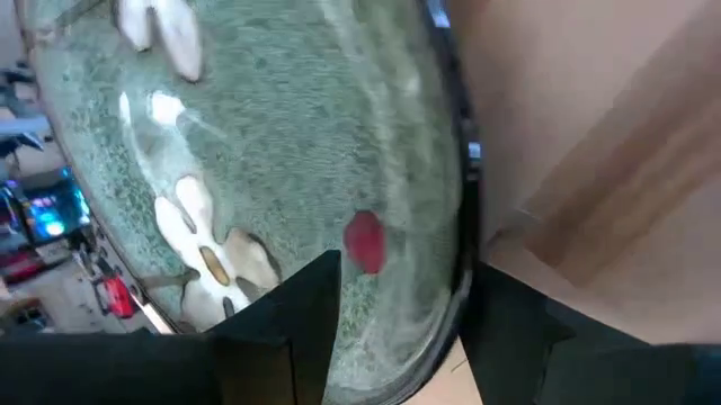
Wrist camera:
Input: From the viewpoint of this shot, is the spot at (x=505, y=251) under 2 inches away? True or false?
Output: False.
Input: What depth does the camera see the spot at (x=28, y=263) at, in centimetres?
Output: 304.8 centimetres.
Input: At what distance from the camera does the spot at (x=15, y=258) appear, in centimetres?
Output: 298.2 centimetres.
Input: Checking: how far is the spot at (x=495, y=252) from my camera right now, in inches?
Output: 3.7 inches.
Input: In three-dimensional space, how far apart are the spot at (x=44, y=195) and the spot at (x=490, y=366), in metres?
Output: 3.599 metres.
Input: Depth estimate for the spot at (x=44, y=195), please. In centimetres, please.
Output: 272.4 centimetres.
